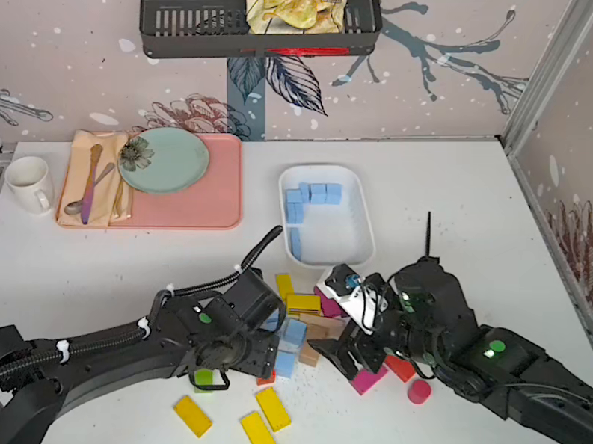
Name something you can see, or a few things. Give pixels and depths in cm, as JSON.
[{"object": "purple handled spoon", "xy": [96, 149], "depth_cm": 121.1}, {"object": "yellow block", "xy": [199, 424], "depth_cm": 83.9}, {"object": "yellow block", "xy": [276, 412], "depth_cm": 85.0}, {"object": "yellow block", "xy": [262, 439], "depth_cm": 82.6}]
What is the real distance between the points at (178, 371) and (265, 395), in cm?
34.1
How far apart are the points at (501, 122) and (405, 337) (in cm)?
77.1
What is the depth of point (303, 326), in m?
0.915
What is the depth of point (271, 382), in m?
0.880
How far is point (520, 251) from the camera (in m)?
1.042
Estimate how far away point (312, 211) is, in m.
1.097
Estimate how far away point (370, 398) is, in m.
0.866
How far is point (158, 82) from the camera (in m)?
1.141
